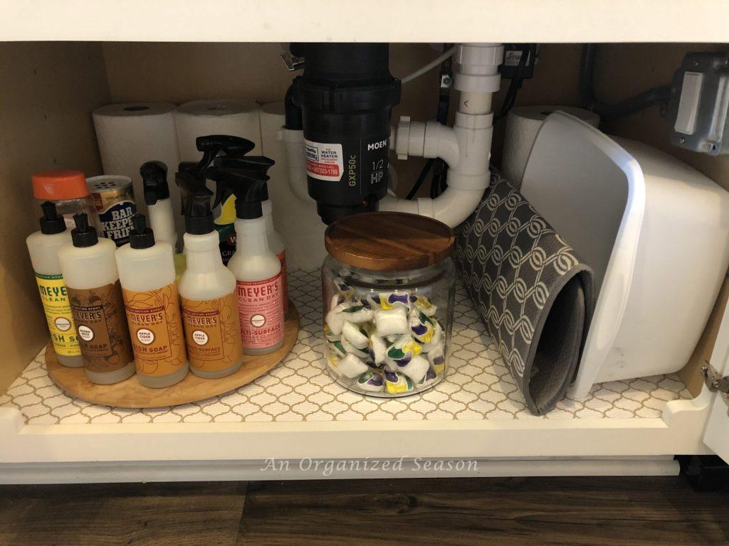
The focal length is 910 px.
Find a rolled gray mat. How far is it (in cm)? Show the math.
Position in the image: (526, 293)
Opposite edges: (491, 175), (561, 397)
Size in the image = sqrt((561 - 491)^2 + (397 - 175)^2) = 233 px
Real size ≈ 27.9 cm
Distance = focal length * real size / size in the image = 910 * 27.9 / 233 = 109.0 cm
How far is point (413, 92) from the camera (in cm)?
136.6
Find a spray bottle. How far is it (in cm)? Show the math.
Position in the image: (208, 290)
Opposite edges: (189, 173), (218, 377)
Size in the image = sqrt((218 - 189)^2 + (377 - 173)^2) = 206 px
Real size ≈ 23.9 cm
Distance = focal length * real size / size in the image = 910 * 23.9 / 206 = 105.6 cm
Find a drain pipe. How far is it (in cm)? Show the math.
Position in the image: (455, 138)
Opposite edges: (431, 217), (488, 43)
Size in the image = sqrt((488 - 431)^2 + (217 - 43)^2) = 183 px
Real size ≈ 24.7 cm
Distance = focal length * real size / size in the image = 910 * 24.7 / 183 = 122.8 cm
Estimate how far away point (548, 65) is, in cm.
135.3
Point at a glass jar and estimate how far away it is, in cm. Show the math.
Position in the image: (387, 314)
Opposite edges: (378, 212), (393, 396)
Size in the image = sqrt((393 - 378)^2 + (396 - 212)^2) = 185 px
Real size ≈ 22.2 cm
Distance = focal length * real size / size in the image = 910 * 22.2 / 185 = 109.2 cm
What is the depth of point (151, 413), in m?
1.074
